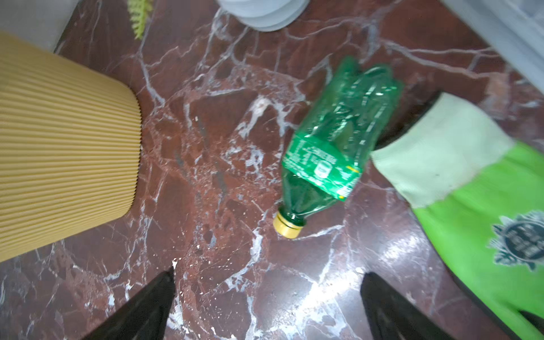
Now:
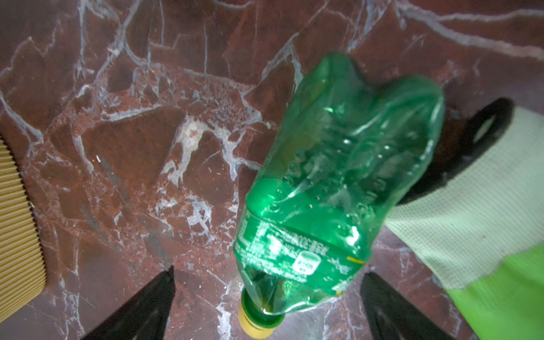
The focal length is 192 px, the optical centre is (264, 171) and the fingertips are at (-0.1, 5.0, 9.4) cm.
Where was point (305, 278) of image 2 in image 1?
[321, 181]
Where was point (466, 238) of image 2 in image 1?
[427, 177]
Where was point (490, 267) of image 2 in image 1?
[442, 196]
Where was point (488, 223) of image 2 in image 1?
[437, 163]
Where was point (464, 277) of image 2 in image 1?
[425, 201]
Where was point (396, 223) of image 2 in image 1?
[383, 165]
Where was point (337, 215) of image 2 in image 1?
[345, 140]
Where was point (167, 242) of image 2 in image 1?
[227, 178]
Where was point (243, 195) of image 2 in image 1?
[286, 145]
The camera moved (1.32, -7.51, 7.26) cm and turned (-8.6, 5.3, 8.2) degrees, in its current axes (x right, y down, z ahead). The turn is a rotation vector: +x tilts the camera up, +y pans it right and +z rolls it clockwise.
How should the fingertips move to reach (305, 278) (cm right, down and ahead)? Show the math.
Match in image 1: (321, 181)
Lens distortion: small
With the camera's turn undone = (321, 181) rotated by (8.6, -5.3, -8.2) degrees = (301, 145)
Parallax in y = 145 - 278 = -133 px
Pixels from centre = 145 - 171 = -26 px
Depth = (focal length × move down - pixels from centre × move ahead) / parallax = (192 × (-7.51) - (-26) × 7.26) / (-133) = (-1441.92 - (-188.76)) / (-133) = -1253.16 / (-133) = 9.4 cm
Right of the camera ≈ 2.0 cm
Down from the camera ≈ 4.9 cm
From the fingertips = (right, down, depth) - fingertips = (2.0, 4.9, 9.4) - (-0.1, 5.0, 9.4) = (2.1, -0.1, 0.0) cm
Would closing now pinch that exact spot? maybe
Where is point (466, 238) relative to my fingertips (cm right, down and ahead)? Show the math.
Match in image 1: (427, 177)
Lens distortion: small
With the camera's turn undone = (427, 177) rotated by (8.6, -5.3, -8.2) degrees = (398, 128)
Parallax in y = 128 - 238 = -110 px
Pixels from centre = 128 - 171 = -43 px
Depth = (focal length × move down - pixels from centre × move ahead) / parallax = (192 × (-7.51) - (-43) × 7.26) / (-110) = (-1441.92 - (-312.18)) / (-110) = -1129.74 / (-110) = 10.3 cm
Right of the camera ≈ 10.9 cm
Down from the camera ≈ 3.4 cm
From the fingertips = (right, down, depth) - fingertips = (10.9, 3.4, 10.3) - (-0.1, 5.0, 9.4) = (11.0, -1.6, 0.9) cm
Would closing now pinch that exact spot? no
